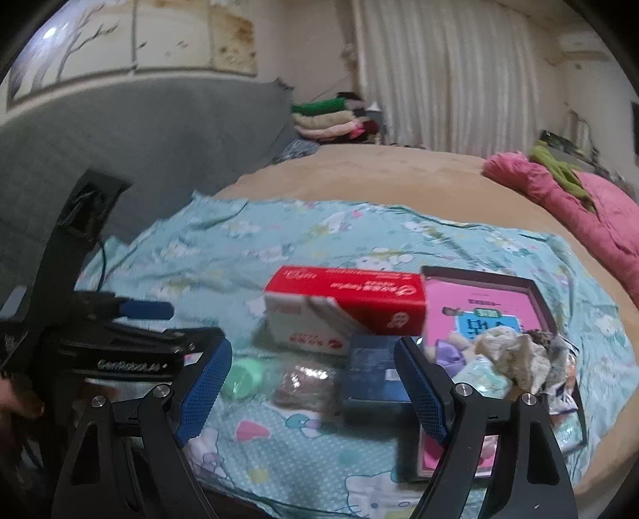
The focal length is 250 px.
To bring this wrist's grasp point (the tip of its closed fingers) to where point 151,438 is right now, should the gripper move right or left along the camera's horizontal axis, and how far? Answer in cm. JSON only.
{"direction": "left", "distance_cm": 4.9}

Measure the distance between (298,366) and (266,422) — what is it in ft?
0.252

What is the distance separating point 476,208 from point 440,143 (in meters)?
2.277

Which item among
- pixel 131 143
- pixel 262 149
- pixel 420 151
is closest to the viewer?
pixel 131 143

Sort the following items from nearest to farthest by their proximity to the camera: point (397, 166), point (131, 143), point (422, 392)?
point (422, 392), point (131, 143), point (397, 166)

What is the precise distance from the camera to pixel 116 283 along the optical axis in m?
0.428

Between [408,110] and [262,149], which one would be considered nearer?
[262,149]

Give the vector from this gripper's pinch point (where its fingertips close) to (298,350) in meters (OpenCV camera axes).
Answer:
(-0.022, 0.060, 0.170)

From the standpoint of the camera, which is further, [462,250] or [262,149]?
[262,149]

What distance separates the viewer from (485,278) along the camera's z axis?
1.112 feet

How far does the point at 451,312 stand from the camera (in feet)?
1.029

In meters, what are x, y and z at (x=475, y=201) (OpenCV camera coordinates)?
(0.538, -0.242, 0.675)

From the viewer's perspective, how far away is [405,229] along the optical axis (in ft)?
1.781

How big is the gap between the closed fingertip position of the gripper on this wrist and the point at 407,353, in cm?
5.0

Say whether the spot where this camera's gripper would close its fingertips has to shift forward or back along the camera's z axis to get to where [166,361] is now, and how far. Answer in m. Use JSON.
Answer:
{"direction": "back", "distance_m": 0.018}

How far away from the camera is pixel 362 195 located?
72.8cm

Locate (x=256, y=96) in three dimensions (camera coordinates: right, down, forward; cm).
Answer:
(-36.1, -109.2, 120.7)

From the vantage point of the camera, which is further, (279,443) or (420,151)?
(420,151)

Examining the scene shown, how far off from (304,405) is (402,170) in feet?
3.401

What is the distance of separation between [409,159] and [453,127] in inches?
66.69

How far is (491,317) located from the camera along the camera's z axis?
0.295 metres

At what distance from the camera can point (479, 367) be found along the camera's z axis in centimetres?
18.0

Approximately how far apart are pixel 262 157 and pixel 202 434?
1369 millimetres

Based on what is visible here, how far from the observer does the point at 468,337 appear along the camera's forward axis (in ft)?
0.899

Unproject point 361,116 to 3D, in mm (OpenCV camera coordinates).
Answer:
(463, -1579, 2092)

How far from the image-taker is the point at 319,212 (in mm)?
639

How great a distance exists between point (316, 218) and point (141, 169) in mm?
589
